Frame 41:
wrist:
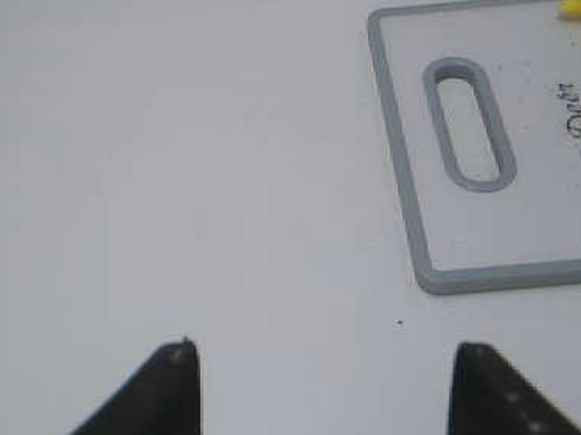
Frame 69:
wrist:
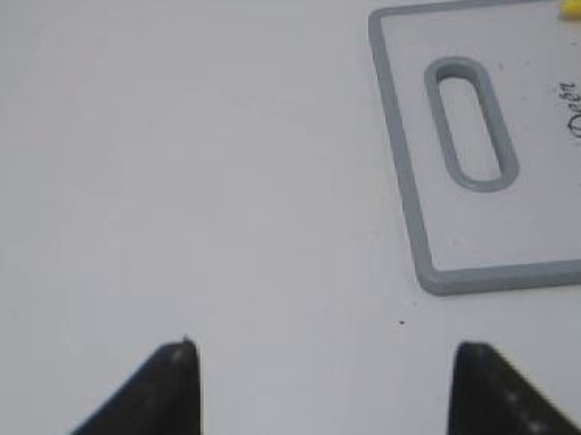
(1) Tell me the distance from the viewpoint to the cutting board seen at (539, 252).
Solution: 39.8 cm
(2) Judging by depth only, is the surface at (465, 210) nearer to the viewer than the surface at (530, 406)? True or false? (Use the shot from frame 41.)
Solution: false
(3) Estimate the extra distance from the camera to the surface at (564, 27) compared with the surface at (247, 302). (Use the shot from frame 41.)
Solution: 10.4 cm
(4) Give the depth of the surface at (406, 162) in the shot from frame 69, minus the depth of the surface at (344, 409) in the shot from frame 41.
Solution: 8.3 cm
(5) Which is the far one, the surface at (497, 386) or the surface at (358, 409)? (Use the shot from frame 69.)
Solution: the surface at (358, 409)
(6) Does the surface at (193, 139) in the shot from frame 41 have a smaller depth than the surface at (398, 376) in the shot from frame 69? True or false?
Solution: false
